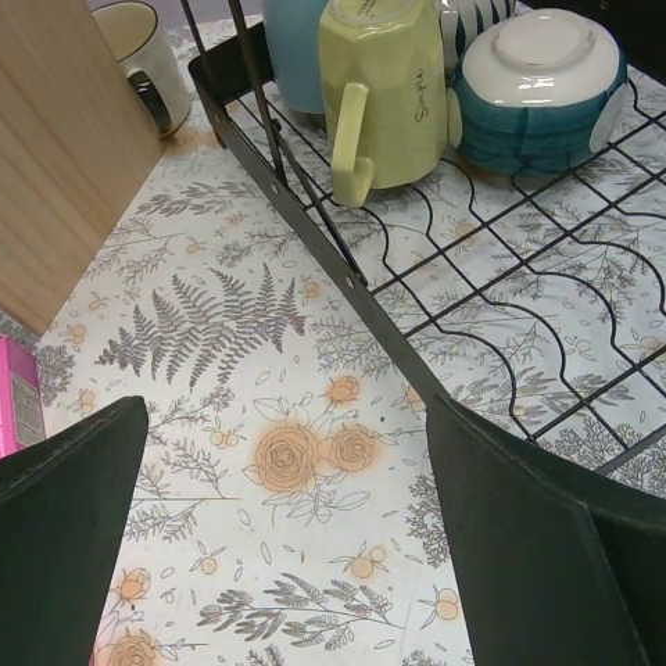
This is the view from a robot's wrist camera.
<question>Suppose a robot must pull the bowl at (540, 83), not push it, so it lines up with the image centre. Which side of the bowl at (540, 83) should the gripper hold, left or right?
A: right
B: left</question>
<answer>B: left</answer>
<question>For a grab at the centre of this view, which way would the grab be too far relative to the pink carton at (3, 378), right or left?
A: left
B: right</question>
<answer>B: right</answer>
